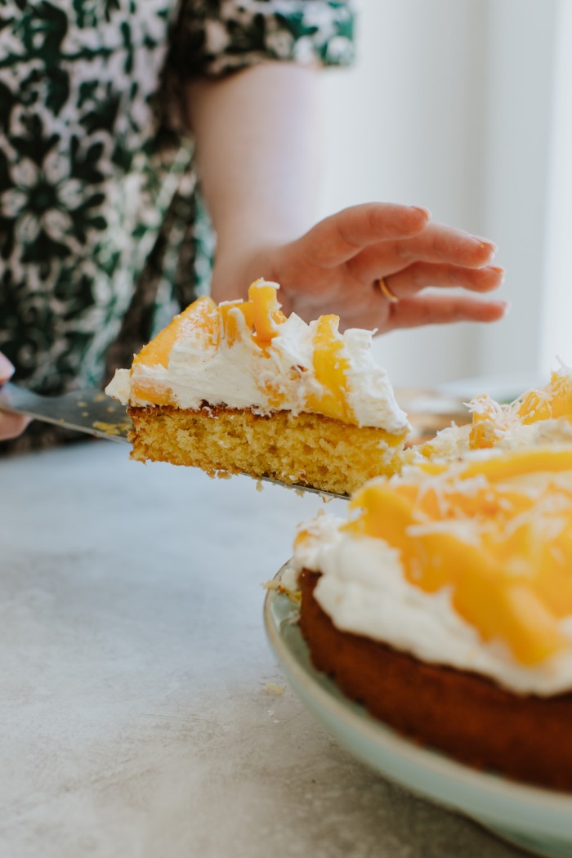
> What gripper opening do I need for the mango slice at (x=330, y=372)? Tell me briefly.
Maybe 1.2 cm.
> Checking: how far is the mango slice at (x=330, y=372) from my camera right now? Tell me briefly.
Close to 43.4 cm.
